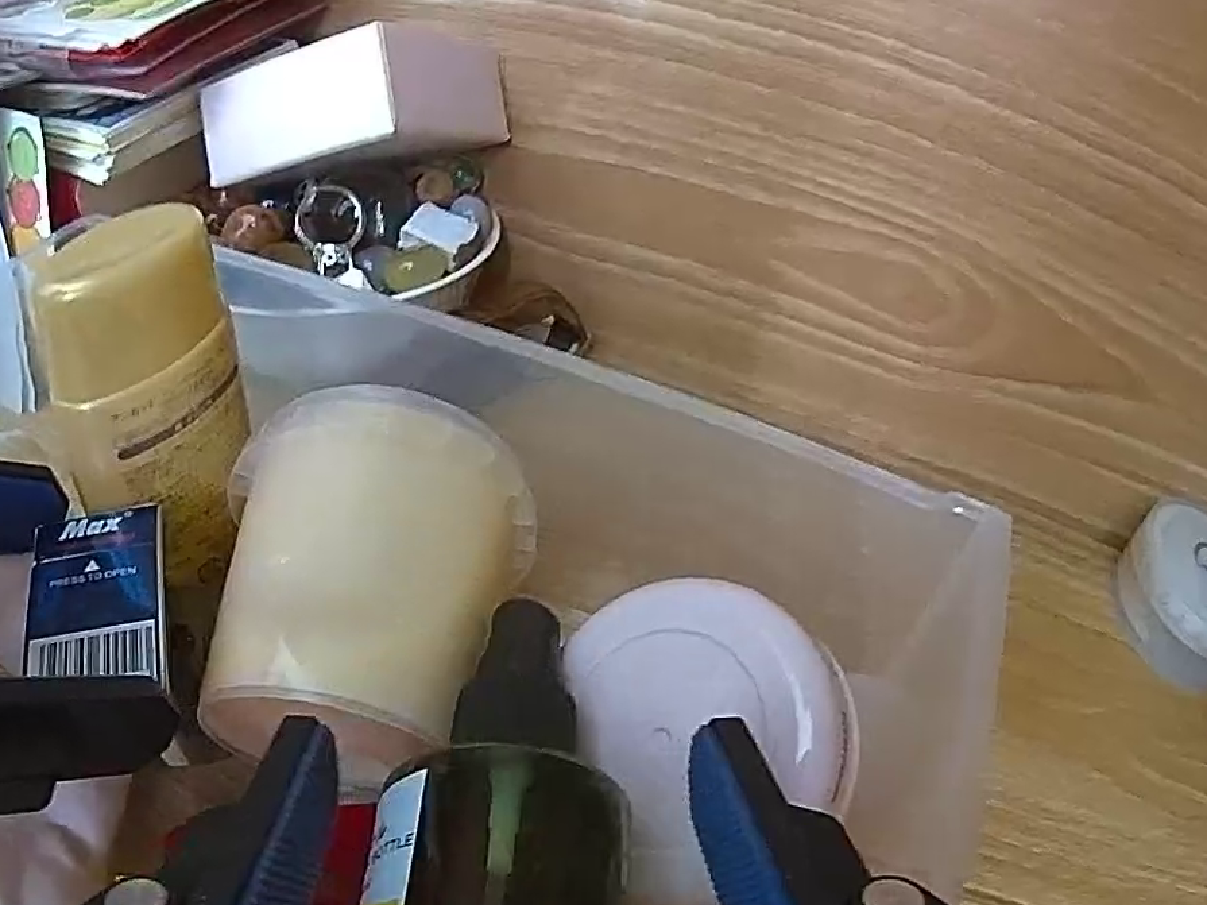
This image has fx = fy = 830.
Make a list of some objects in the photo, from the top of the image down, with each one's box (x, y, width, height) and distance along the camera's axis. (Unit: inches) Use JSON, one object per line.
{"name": "pale pink box", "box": [201, 22, 309, 165], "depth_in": 7.8}
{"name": "cream cylindrical container", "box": [22, 204, 227, 384], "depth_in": 5.5}
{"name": "cream cylindrical container", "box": [200, 386, 335, 403], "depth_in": 6.0}

